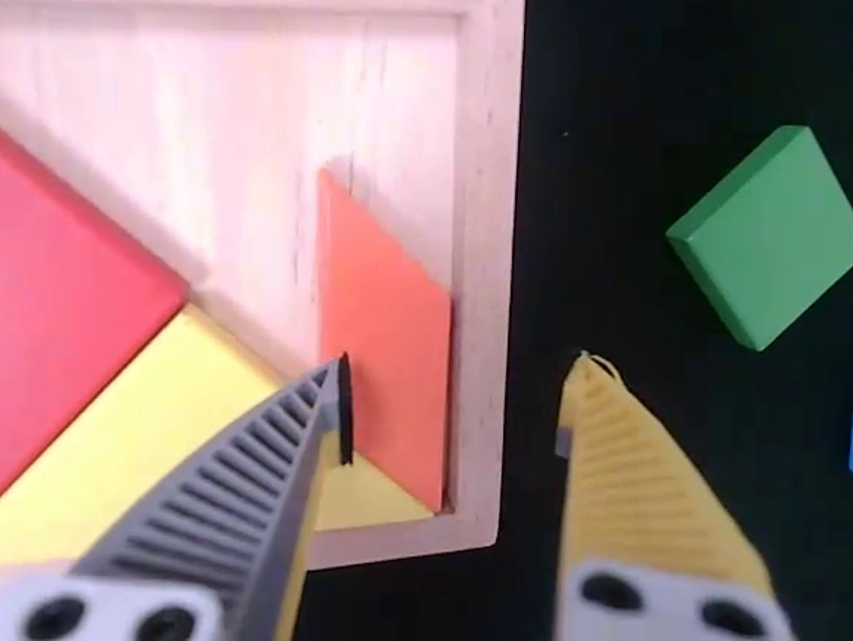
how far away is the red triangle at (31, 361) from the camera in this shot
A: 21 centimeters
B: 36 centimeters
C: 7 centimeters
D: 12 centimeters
D
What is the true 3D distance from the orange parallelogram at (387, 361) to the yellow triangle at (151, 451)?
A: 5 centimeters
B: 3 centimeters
A
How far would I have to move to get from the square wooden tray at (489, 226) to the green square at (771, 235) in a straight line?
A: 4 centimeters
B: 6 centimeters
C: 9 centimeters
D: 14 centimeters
B
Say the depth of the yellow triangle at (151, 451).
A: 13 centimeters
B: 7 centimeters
A
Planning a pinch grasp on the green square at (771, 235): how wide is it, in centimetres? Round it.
4 centimeters
